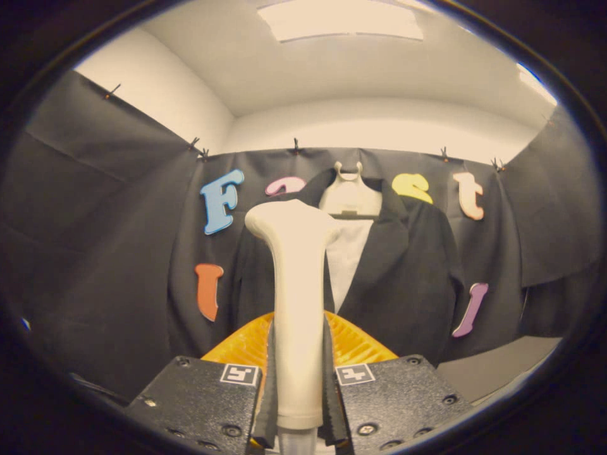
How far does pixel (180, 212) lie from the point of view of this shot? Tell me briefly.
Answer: 35.4 inches from the camera.
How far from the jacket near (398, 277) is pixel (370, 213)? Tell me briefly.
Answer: 5.5 inches or so.
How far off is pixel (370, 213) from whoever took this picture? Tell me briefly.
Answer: The camera is 13.9 inches from pixel (370, 213).
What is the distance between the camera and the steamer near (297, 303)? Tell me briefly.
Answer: Around 4.5 inches.
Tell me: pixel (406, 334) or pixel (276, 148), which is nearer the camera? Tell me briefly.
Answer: Pixel (406, 334) is closer.
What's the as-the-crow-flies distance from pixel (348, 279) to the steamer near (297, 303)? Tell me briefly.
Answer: Looks like 7.5 inches.
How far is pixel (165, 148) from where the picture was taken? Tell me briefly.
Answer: Estimated at 31.0 inches.
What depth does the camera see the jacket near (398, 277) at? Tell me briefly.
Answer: Maybe 11.1 inches.
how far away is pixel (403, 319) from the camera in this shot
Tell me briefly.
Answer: The depth is 9.9 inches.
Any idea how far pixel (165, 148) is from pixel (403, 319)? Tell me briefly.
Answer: About 47.0 inches apart.
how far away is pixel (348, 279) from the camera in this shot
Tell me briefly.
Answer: Roughly 11.4 inches.
